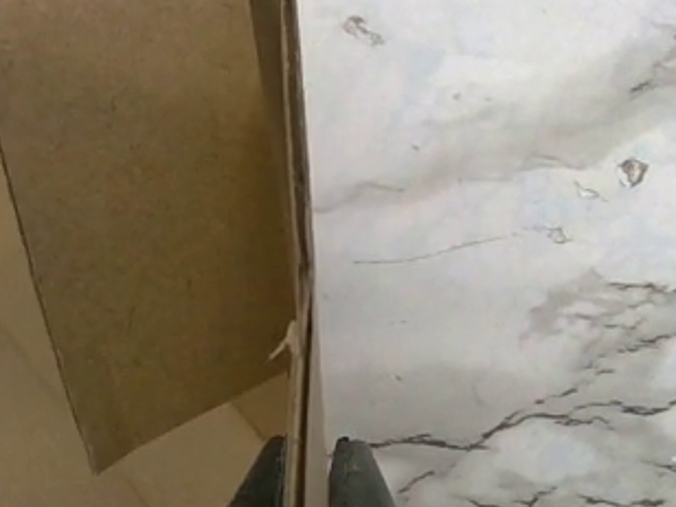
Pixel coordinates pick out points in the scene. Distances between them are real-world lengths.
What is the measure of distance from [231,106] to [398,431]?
0.331ft

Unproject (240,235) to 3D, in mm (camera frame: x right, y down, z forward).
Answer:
(-13, -2, 134)

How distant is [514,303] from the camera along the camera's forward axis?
0.215 m

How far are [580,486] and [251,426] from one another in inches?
2.79

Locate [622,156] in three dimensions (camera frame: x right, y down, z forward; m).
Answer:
(0.068, -0.023, 0.230)

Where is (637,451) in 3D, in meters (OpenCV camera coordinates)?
(0.063, 0.042, 0.196)

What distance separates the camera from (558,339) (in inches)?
8.25

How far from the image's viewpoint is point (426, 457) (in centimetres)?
19.9

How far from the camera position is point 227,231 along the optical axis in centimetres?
13.3

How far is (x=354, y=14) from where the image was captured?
0.846 feet

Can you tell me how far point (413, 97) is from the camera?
24.4cm

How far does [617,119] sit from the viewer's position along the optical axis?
0.235 m

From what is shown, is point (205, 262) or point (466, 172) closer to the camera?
point (205, 262)

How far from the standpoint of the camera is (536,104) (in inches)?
9.44

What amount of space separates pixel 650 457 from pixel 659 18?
0.384 feet

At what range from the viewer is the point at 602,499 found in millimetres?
192

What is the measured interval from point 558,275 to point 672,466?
0.162 ft

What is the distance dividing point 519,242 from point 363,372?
0.157 ft

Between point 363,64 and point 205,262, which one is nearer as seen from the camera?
point 205,262
